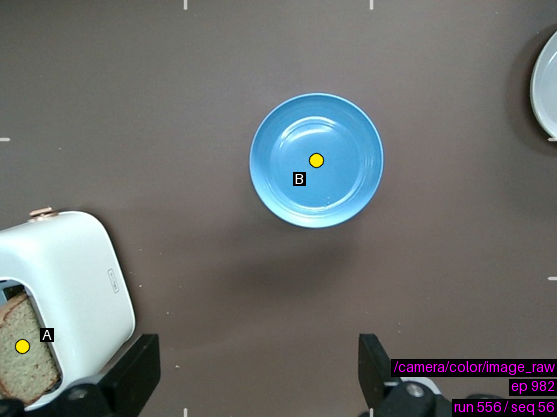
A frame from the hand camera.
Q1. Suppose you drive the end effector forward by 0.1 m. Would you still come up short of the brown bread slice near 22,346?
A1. yes

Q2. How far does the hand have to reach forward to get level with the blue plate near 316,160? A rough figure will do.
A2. Something like 0.37 m.

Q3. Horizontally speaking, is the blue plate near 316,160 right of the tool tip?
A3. yes

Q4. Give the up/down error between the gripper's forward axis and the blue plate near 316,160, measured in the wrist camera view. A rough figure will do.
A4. Jog 0.11 m up.

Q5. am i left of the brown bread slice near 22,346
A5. no

